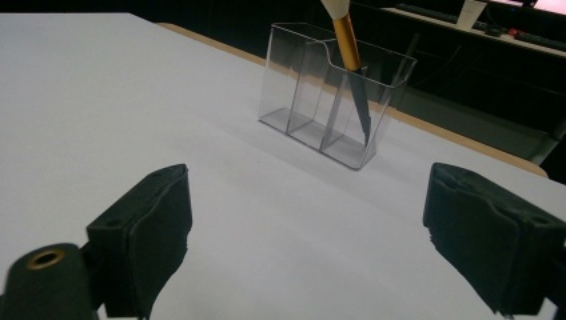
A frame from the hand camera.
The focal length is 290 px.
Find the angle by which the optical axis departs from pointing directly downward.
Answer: 56 degrees.
